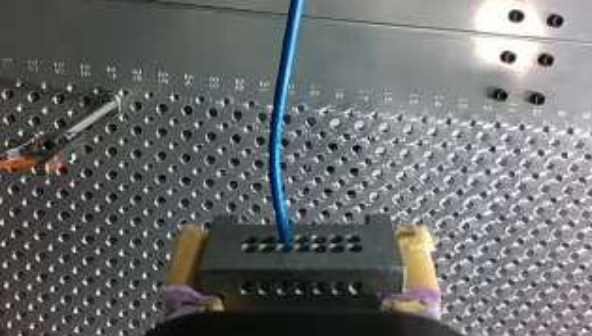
Measured from the camera, the point at [585, 252] is 49.6 centimetres away.
The point at [423, 17] appears at a camera distance of 43.2 centimetres.
The point at [400, 119] has a depth from the camera of 45.8 centimetres.
The estimated distance from the point at [49, 42] to the point at [140, 70] is 7.0 centimetres.
